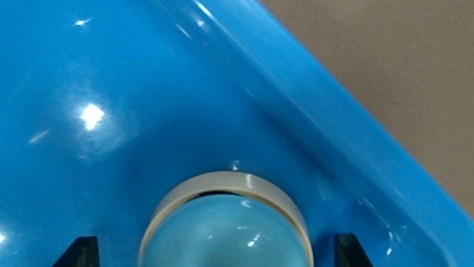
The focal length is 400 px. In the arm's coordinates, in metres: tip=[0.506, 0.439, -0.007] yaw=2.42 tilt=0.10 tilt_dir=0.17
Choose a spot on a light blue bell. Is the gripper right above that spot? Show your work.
Light blue bell: at (225, 265)
Where the gripper would land: (216, 242)
Offset right in the picture ≈ 0.008 m
Offset up in the picture ≈ 0.016 m, ignoring height (the point only appears below the landing spot because of the viewpoint)
Picture right, in the arm's axes = (cos(yaw), sin(yaw)) = (cos(2.42), sin(2.42)) = (-0.751, 0.661)
Picture up, in the arm's axes = (-sin(yaw), cos(yaw)) = (-0.661, -0.751)
Move = offset right * picture right + offset up * picture up = 0.008 * (-0.751, 0.661) + 0.016 * (-0.661, -0.751) = (-0.017, -0.007) m
Target = tip + move = (0.506, 0.439) + (-0.017, -0.007) = (0.489, 0.432) m
Distance to move = sqrt((-0.017)^2 + (-0.007)^2) = 0.018 m
Lined up (within 0.02 m)? 0.018 < 0.02, so yes
